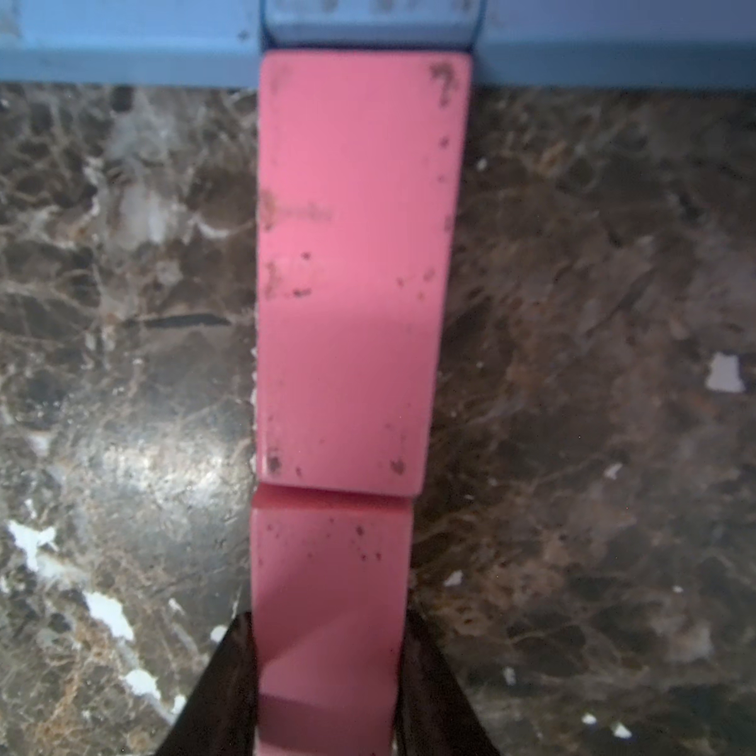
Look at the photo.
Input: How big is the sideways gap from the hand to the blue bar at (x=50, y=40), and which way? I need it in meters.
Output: Left 0.039 meters
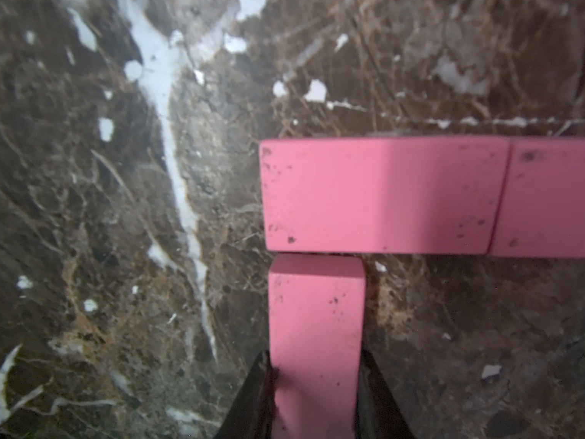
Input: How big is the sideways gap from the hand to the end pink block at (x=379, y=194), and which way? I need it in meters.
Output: Right 0.017 meters
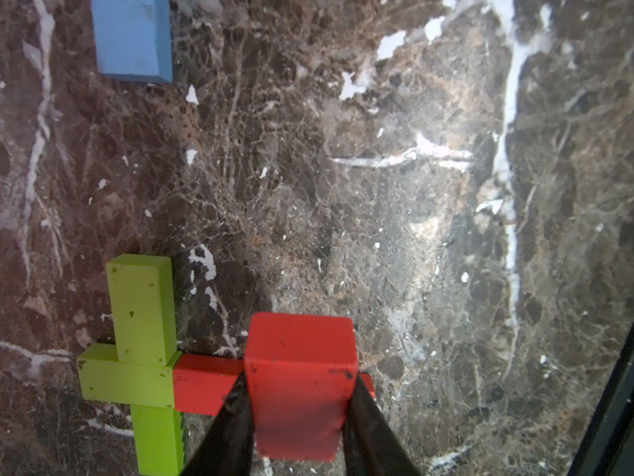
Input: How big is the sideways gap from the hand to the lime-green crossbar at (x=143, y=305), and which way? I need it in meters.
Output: Left 0.088 meters
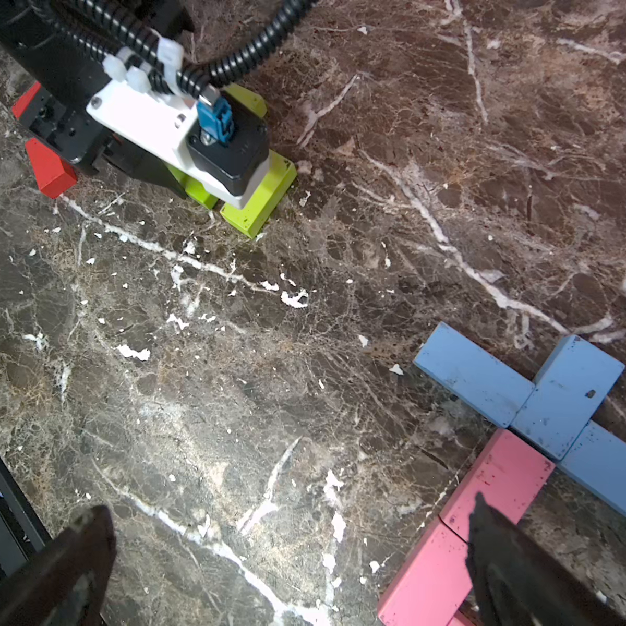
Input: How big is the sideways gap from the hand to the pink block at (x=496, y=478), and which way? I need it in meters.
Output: Right 0.114 meters
